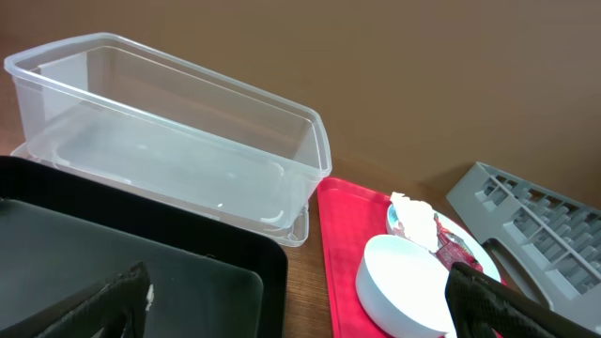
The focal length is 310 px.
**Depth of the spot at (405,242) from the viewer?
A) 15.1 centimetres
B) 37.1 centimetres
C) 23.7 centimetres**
B) 37.1 centimetres

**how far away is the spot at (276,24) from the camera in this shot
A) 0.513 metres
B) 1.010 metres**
A) 0.513 metres

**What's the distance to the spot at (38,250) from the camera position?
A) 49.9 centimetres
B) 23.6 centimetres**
B) 23.6 centimetres

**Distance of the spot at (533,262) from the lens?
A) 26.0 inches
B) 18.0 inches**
B) 18.0 inches

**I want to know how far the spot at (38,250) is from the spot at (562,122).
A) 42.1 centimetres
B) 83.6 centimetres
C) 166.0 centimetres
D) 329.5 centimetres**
B) 83.6 centimetres

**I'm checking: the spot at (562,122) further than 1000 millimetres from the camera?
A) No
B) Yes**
A) No

